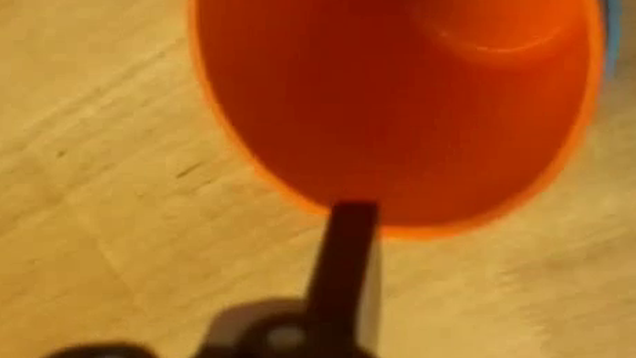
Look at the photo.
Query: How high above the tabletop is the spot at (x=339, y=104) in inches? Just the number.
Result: 3.0
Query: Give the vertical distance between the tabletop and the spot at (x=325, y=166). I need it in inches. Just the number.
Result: 3.7
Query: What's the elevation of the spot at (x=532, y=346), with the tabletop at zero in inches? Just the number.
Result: 0.0
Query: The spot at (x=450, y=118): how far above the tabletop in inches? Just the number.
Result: 2.2
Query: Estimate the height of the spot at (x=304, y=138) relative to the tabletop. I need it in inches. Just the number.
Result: 3.6
